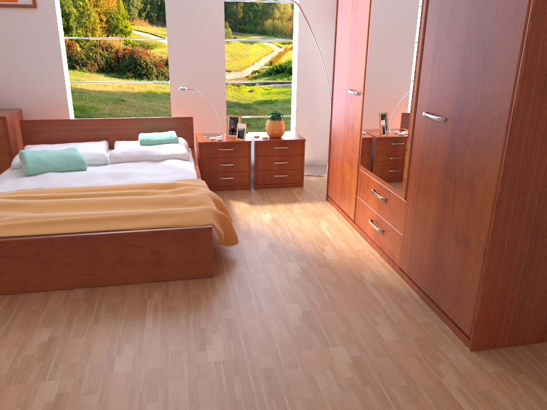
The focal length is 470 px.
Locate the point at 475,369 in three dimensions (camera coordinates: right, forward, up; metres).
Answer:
(0.80, 1.89, -0.66)

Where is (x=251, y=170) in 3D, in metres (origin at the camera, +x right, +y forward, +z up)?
(-0.19, 4.02, 0.30)

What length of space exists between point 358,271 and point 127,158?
6.60ft

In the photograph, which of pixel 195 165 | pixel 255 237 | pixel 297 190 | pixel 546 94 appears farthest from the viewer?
pixel 297 190

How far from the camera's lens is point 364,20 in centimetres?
291

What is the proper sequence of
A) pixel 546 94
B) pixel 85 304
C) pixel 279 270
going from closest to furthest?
pixel 546 94 → pixel 85 304 → pixel 279 270

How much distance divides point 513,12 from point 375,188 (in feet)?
4.57

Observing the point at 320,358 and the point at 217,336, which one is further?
the point at 217,336

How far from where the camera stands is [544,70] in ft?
5.34

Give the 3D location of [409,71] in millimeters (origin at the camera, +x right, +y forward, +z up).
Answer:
(682, 2377, 671)

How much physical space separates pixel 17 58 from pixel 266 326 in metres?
3.35

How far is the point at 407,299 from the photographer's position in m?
2.39

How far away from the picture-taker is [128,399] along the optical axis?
5.61ft

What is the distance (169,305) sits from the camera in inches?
90.8

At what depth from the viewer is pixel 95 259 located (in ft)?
7.92

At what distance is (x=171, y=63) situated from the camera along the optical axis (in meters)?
4.27

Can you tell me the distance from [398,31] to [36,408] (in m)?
2.34

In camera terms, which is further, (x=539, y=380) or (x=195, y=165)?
(x=195, y=165)

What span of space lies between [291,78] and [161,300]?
4603mm

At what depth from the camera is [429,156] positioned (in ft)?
7.35

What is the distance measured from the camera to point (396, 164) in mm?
2573

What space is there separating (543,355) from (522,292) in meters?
0.29

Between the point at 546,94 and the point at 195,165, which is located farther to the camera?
the point at 195,165
